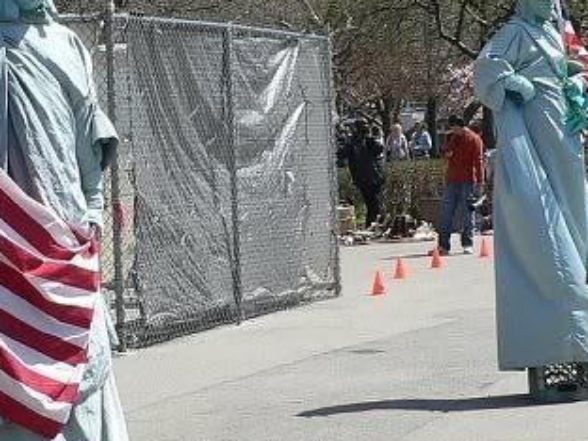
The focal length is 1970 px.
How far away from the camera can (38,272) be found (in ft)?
21.2

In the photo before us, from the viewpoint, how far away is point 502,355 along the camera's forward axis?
1135cm

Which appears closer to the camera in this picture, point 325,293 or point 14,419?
point 14,419

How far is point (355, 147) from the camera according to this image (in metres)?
27.9

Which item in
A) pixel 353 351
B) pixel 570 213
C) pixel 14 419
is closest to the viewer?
pixel 14 419

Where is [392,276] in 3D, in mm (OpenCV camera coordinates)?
(1085, 609, 21550)

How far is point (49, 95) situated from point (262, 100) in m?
10.8

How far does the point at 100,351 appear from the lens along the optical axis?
665 cm

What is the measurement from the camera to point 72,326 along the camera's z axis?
650 centimetres

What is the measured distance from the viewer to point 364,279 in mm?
21065

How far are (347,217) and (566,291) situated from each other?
17256 mm

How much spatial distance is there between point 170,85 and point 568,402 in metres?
5.26

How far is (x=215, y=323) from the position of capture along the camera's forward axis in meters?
16.3

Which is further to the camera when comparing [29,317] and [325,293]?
[325,293]

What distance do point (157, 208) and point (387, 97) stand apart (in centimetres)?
2988

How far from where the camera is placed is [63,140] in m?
6.66

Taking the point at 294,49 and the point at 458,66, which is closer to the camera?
the point at 294,49

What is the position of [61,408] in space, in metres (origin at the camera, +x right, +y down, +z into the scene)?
(-0.75, 0.61, 6.34)

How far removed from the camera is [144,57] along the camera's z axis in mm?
15051

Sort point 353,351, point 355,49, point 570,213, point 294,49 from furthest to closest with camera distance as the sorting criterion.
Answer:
point 355,49
point 294,49
point 353,351
point 570,213

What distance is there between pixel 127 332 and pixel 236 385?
221cm

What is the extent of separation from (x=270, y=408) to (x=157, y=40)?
441cm

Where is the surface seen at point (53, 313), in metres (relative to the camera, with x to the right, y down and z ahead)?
(-0.79, 0.31, 6.48)
